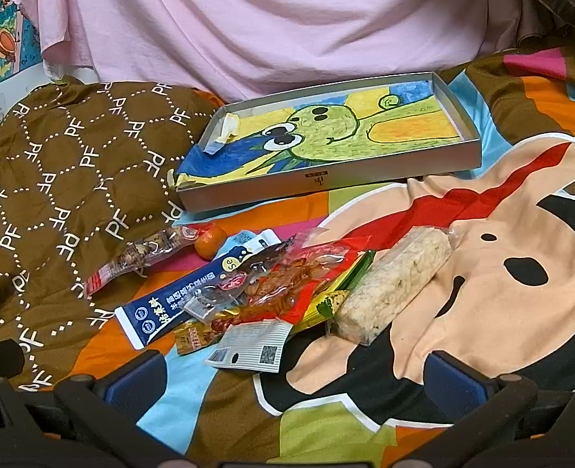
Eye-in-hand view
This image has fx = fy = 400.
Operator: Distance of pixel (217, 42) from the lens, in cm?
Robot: Approx. 64.5 cm.
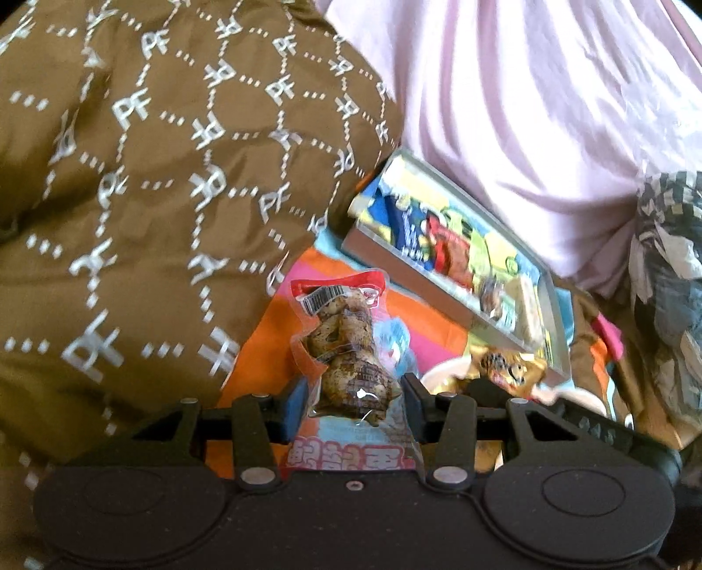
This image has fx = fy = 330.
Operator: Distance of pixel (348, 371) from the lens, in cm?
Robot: Approx. 14.0 cm.
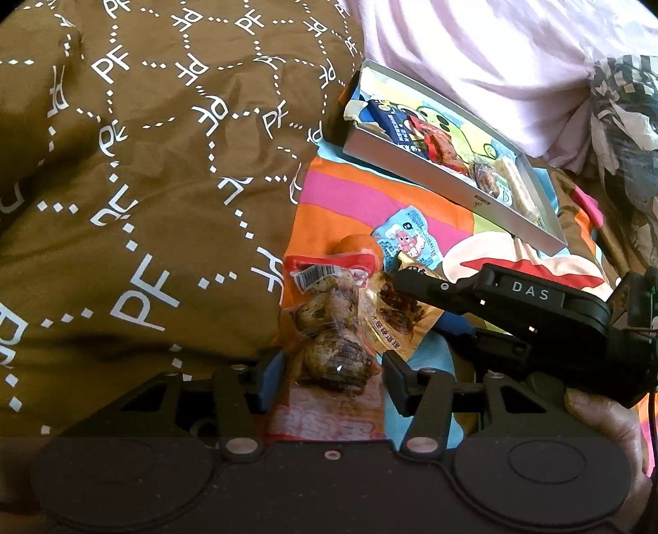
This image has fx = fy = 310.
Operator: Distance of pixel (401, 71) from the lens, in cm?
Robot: Approx. 44.4 cm.
